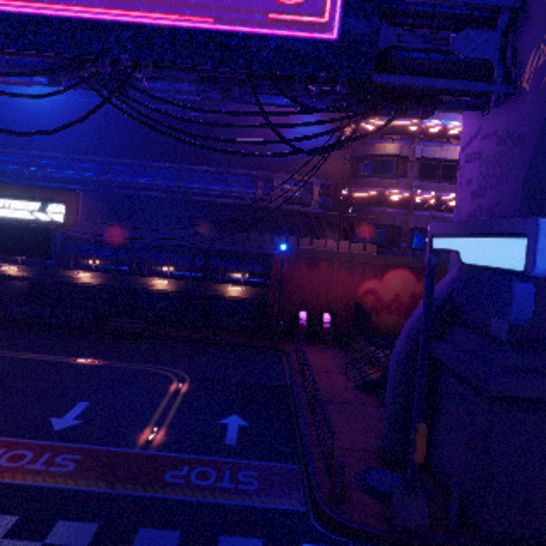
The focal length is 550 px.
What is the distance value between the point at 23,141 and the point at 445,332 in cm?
4217

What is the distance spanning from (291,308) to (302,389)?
12314mm

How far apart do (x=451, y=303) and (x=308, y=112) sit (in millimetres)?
7149

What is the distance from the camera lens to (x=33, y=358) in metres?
26.0

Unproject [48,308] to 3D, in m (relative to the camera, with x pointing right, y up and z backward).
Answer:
(-13.93, -2.10, -33.76)

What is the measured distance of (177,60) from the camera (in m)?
13.4

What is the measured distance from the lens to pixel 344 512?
46.0 feet

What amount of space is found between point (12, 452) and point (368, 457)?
1056 centimetres

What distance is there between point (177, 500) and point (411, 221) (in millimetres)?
26711

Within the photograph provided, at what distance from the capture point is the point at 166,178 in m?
35.4

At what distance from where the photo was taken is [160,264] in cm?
3654

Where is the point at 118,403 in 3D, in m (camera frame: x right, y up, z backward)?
(-5.85, -4.82, -20.93)

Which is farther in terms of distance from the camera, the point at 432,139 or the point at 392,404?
the point at 432,139

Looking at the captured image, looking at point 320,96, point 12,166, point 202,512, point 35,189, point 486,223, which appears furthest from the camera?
point 12,166

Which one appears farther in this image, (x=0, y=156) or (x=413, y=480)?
(x=0, y=156)

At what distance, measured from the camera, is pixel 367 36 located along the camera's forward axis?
43.1ft

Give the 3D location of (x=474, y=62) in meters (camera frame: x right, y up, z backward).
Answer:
(5.25, 5.54, -14.07)

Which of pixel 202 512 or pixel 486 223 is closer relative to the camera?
pixel 486 223

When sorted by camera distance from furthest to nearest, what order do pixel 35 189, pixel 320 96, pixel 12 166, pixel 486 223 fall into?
pixel 12 166 > pixel 320 96 > pixel 35 189 > pixel 486 223

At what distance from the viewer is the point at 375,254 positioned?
36.6m

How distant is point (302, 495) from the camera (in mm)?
15101

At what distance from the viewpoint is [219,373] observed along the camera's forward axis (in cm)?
2654

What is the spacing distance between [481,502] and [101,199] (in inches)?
1169
